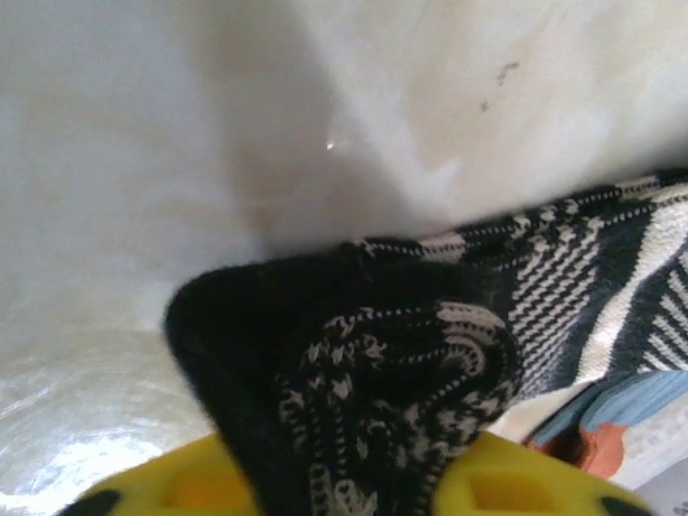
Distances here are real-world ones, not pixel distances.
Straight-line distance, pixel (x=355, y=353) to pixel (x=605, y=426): 20 cm.
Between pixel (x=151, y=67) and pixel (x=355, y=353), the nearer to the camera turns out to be pixel (x=151, y=67).
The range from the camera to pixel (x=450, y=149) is 8 cm.
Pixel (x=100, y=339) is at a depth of 8 cm.
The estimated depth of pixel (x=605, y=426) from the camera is 22 cm.
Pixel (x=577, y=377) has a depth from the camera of 13 cm.
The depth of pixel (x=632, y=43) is 8 cm.
